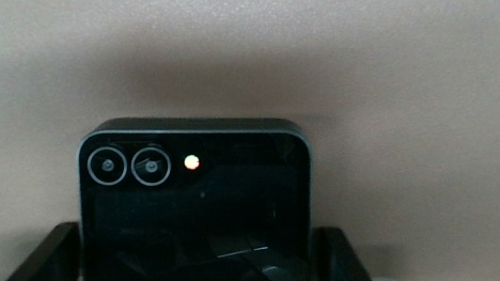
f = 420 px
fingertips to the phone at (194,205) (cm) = 5
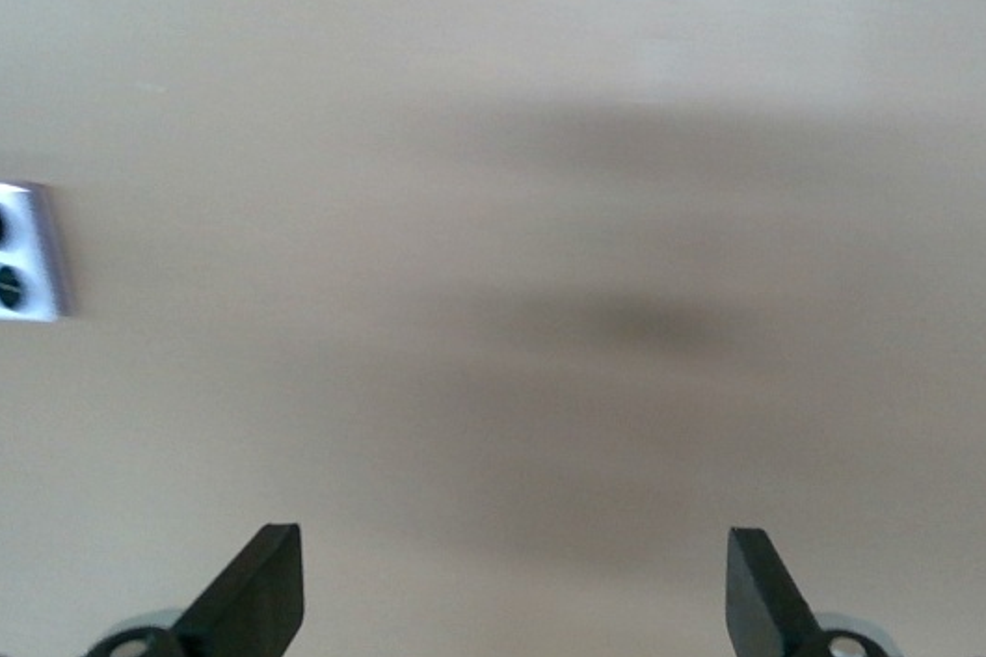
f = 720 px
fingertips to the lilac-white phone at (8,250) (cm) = 43
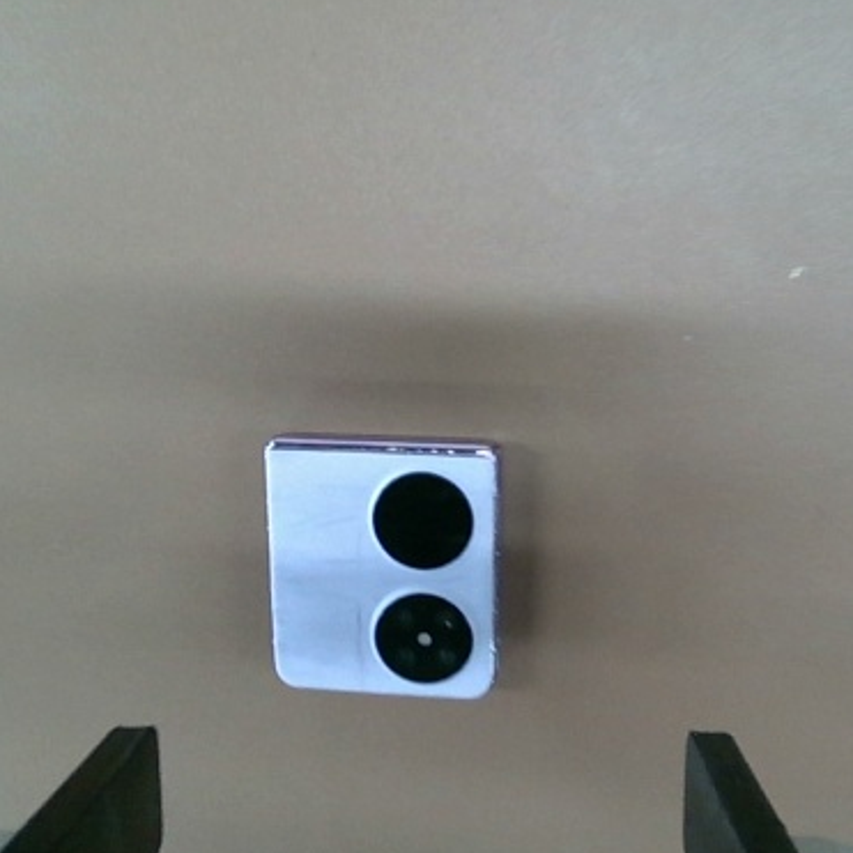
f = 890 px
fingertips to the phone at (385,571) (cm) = 12
